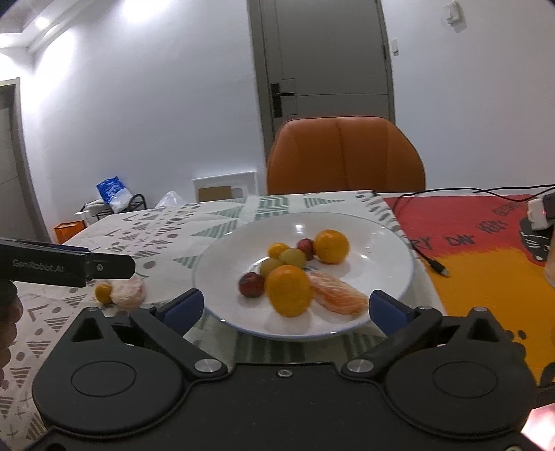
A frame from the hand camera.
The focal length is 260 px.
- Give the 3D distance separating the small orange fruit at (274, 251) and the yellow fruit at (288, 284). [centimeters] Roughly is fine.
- Somewhere around 9 cm.
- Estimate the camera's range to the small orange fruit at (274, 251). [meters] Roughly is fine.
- 0.28 m or so.
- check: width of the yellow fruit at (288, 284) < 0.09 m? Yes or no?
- Yes.
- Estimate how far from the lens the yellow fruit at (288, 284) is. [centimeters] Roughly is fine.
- The depth is 20 cm.
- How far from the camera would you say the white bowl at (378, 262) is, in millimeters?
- 246 mm, roughly.
